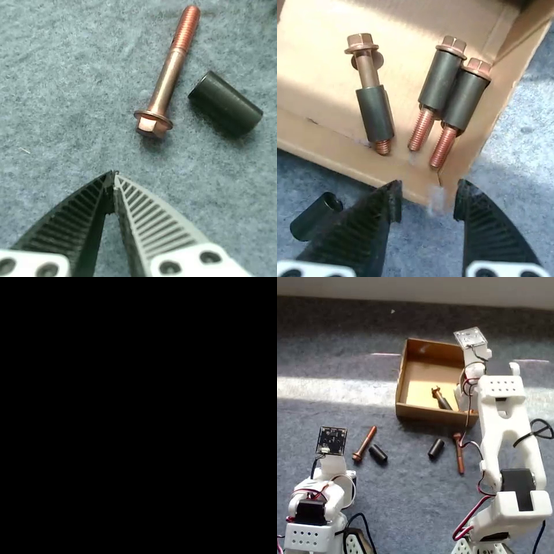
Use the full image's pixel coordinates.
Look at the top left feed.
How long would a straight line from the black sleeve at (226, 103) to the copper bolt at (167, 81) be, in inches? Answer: About 1.2 inches.
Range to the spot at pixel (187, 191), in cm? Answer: 13.8 centimetres from the camera.
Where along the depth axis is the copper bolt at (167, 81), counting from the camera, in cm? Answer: About 13.4 centimetres.
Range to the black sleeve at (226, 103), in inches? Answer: It's about 5.1 inches away.
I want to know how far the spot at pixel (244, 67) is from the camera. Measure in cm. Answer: It's about 14.6 centimetres away.
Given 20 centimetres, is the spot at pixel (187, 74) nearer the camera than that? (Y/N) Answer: Y
